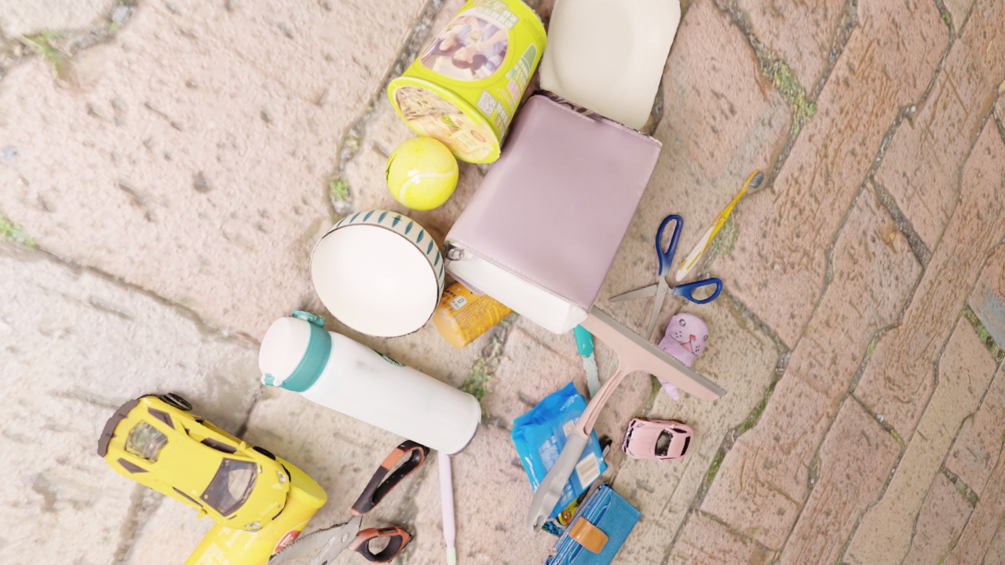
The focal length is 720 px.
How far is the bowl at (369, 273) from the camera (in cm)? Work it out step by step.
Opposite edges: (310, 272), (445, 272)
True span across the view ~ 12.0 cm
Span in pixels = 445 - 310 = 135 px
Depth = focal length * true span / span in pixels = 720 * 12.0 / 135 = 64.0 cm
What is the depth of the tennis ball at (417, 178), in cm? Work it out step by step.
Opposite edges: (420, 136), (421, 211)
True span across the view ~ 6.7 cm
Span in pixels = sqrt((421 - 420)**2 + (211 - 136)**2) = 75 px
Depth = focal length * true span / span in pixels = 720 * 6.7 / 75 = 64.3 cm
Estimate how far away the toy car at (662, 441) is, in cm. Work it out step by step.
Opposite edges: (623, 437), (691, 442)
True span across the view ~ 9.1 cm
Span in pixels = sqrt((691 - 623)**2 + (442 - 437)**2) = 68 px
Depth = focal length * true span / span in pixels = 720 * 9.1 / 68 = 96.4 cm
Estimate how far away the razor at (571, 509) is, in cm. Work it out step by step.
Opposite edges: (610, 438), (549, 533)
True span across the view ~ 14.3 cm
Span in pixels = sqrt((610 - 549)**2 + (533 - 438)**2) = 113 px
Depth = focal length * true span / span in pixels = 720 * 14.3 / 113 = 91.1 cm
